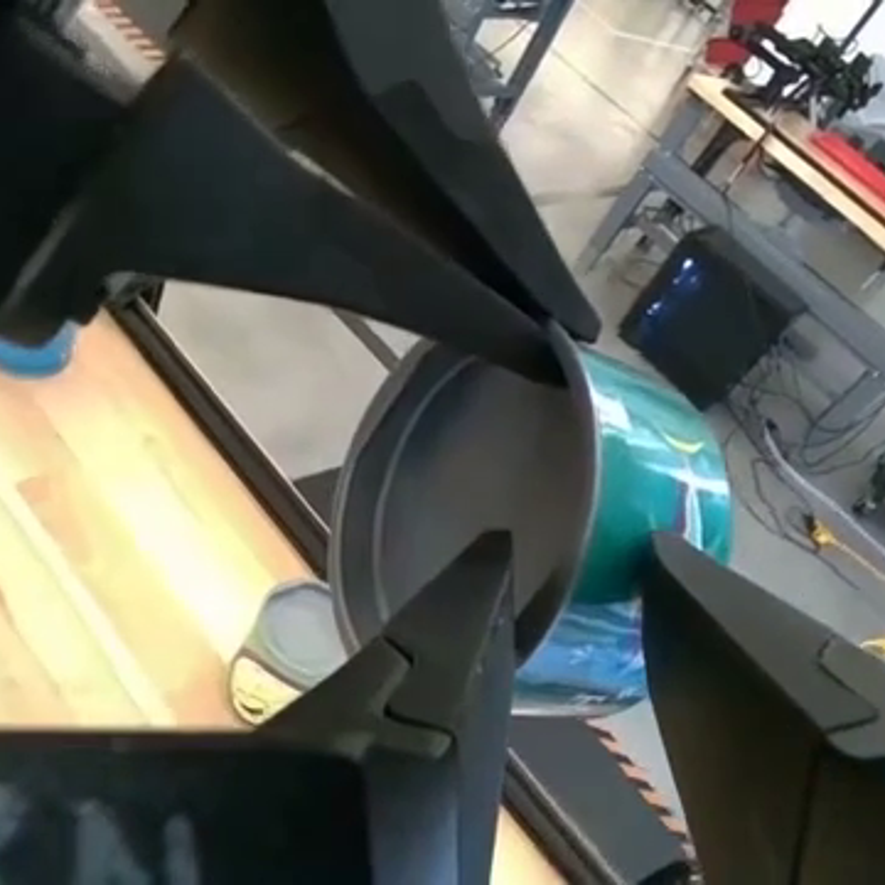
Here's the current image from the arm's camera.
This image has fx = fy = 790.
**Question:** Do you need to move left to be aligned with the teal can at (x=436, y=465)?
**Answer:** yes

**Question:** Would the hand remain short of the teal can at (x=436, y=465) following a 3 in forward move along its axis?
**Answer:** no

